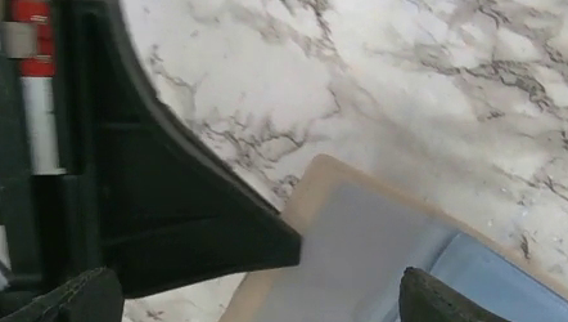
Seen from the camera, point (x=352, y=180) lies at a depth of 22.3 cm.
Between point (x=100, y=280) and point (x=429, y=179), the object deeper in the scene is point (x=429, y=179).
Looking through the camera, point (x=99, y=30) is about 16.5 cm away.
Point (x=429, y=179) lies at a distance from point (x=352, y=180) of about 7.4 cm.
The distance separating point (x=255, y=119) and point (x=99, y=30) is roughly 18.3 cm.
When point (x=158, y=141) and point (x=255, y=119) are compared by distance to the camera, the closer is point (x=158, y=141).
In this image, the depth of point (x=476, y=146) is roughly 27.3 cm.
